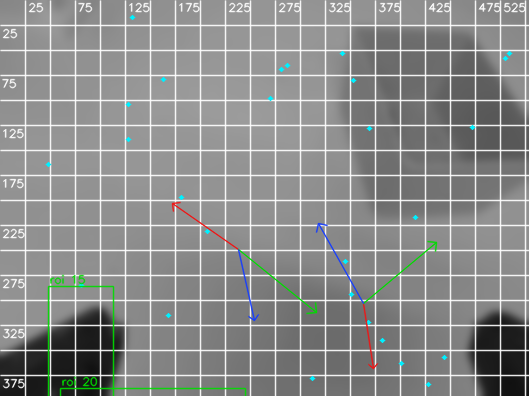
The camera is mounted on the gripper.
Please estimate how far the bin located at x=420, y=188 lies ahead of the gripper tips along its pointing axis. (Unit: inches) 6.0
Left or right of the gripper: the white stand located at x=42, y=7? left
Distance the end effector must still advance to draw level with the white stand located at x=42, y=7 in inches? 12.1
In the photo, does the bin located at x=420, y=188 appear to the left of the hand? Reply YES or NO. NO.
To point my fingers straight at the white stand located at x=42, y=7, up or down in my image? up
